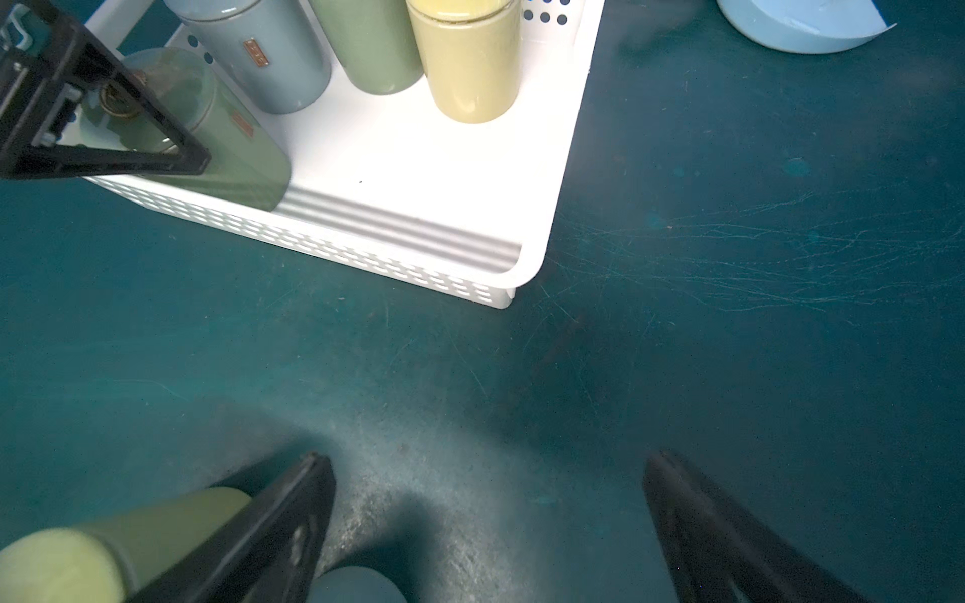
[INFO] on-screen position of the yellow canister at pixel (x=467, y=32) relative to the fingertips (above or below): above
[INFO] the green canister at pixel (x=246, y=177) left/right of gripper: left
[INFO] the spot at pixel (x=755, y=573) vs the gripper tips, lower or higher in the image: lower
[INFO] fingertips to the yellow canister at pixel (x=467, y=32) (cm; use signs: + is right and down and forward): -1.2, -12.8, 20.2
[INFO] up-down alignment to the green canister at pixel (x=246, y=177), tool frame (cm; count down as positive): -4.6
